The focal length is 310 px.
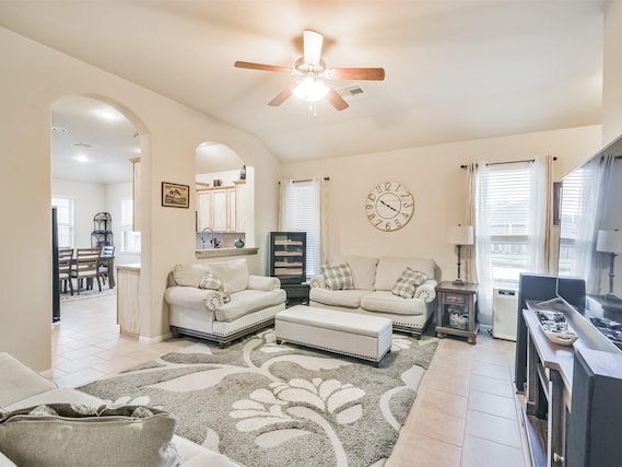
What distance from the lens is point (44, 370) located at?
9.17ft

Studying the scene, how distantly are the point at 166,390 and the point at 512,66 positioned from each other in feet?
13.6

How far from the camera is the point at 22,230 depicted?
8.59ft

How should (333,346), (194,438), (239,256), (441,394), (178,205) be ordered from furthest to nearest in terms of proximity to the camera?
1. (239,256)
2. (178,205)
3. (333,346)
4. (441,394)
5. (194,438)

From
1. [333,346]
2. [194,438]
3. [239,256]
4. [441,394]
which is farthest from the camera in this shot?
[239,256]

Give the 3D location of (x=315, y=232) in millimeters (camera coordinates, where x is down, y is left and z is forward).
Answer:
(-17, -86, 5318)

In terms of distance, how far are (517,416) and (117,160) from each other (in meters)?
8.23

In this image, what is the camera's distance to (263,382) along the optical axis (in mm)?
2630

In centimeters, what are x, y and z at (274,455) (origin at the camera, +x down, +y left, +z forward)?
(127, 20, 177)

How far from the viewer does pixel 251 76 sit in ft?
10.6

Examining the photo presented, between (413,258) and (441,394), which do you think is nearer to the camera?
(441,394)

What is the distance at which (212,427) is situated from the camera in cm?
204

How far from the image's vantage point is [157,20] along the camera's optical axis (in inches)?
96.2

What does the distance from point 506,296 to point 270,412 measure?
10.0ft

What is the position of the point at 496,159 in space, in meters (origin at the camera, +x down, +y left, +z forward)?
(-0.99, -2.48, 3.98)

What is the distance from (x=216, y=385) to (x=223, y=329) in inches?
32.8

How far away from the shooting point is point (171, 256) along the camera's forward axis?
3803 mm

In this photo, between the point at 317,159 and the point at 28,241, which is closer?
the point at 28,241

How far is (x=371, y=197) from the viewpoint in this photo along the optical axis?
4.90m

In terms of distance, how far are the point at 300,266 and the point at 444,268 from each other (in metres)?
2.26

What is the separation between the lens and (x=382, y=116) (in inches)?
160

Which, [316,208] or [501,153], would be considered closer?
[501,153]

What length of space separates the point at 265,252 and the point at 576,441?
15.8 feet
